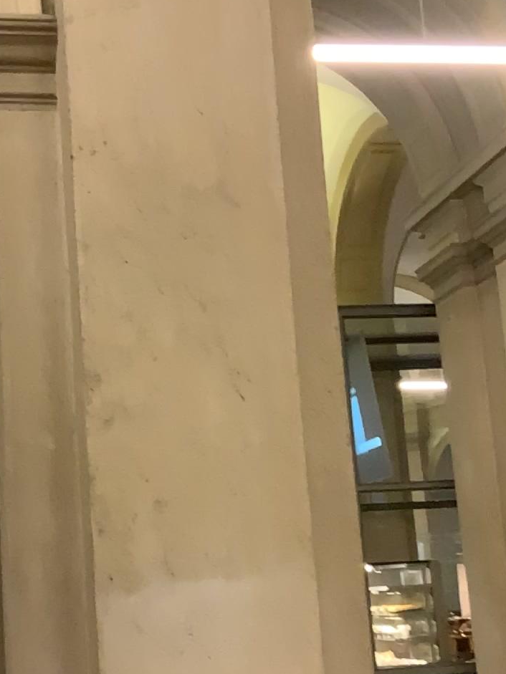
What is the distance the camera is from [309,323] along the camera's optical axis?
2.93 metres

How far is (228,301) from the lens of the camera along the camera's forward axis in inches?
111

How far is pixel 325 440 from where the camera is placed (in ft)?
9.67

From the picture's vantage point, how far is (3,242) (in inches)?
115

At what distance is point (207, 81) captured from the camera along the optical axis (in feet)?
9.66

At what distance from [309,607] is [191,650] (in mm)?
315

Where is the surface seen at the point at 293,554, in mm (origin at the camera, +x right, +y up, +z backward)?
(97, -517, -2731)

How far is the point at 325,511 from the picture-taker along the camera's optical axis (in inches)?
114

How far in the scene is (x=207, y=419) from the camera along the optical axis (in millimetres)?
2737

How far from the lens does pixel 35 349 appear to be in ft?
9.34

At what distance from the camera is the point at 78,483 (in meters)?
2.63

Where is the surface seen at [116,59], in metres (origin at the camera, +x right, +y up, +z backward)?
(-0.34, 0.70, -2.90)

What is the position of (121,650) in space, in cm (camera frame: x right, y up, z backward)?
(-30, -72, -257)
